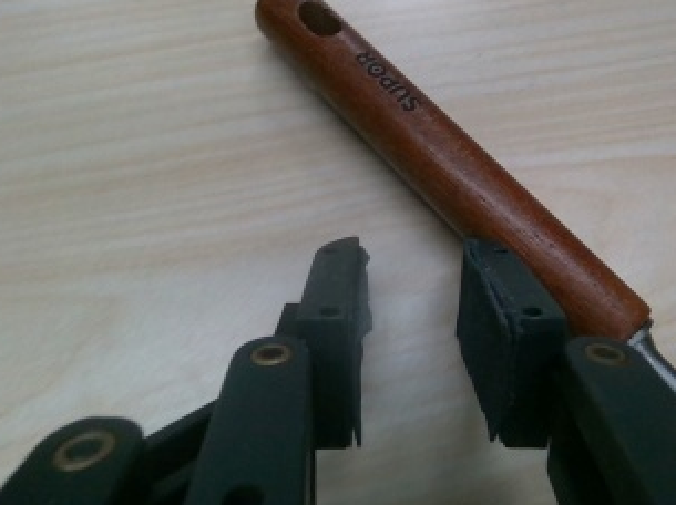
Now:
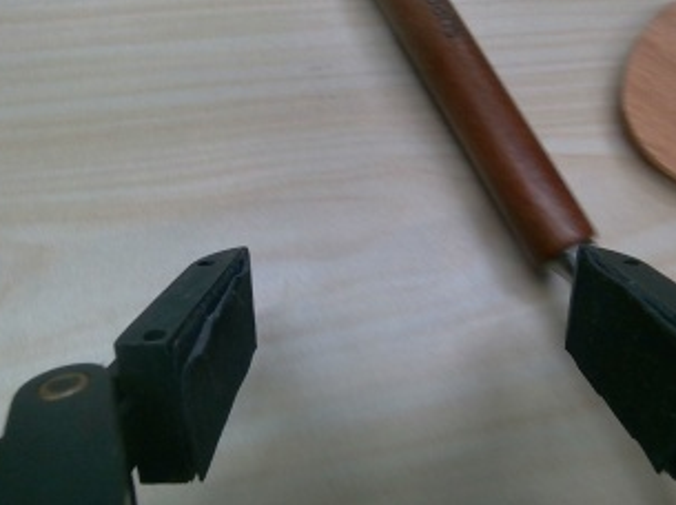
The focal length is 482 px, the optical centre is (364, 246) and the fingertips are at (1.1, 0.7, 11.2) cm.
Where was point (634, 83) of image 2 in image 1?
out of view
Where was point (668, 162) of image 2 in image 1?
out of view
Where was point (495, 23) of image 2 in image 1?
[573, 22]
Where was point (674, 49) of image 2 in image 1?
out of view
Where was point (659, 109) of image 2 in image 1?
out of view
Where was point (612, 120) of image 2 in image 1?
out of view
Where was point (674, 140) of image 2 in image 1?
out of view
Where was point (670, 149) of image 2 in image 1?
out of view
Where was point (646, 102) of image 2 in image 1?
out of view
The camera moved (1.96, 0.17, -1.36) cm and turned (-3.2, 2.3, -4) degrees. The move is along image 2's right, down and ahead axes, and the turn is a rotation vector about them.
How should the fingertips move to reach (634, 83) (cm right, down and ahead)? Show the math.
Same point in image 1: out of view, so can't triangulate
Estimated depth ≈ 14.4 cm
Right of the camera ≈ 8.2 cm
Down from the camera ≈ -5.0 cm
From the fingertips = (right, down, depth) - fingertips = (8.2, -5.0, 14.4) - (1.1, 0.7, 11.2) = (7.1, -5.7, 3.2) cm
Would closing now pinch that exact spot? no
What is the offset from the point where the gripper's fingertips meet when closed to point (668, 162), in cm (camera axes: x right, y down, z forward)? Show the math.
Same point in image 1: out of view, so can't triangulate
Estimated depth ≈ 13.6 cm
Right of the camera = (x - centre x) × depth / focal length = (668 - 364) × 13.6 / 482 = 8.6 cm
Down from the camera = (y - centre y) × depth / focal length = (162 - 246) × 13.6 / 482 = -2.4 cm
From the fingertips = (right, down, depth) - fingertips = (8.6, -2.4, 13.6) - (1.1, 0.7, 11.2) = (7.5, -3.1, 2.4) cm
Would closing now pinch that exact spot? no
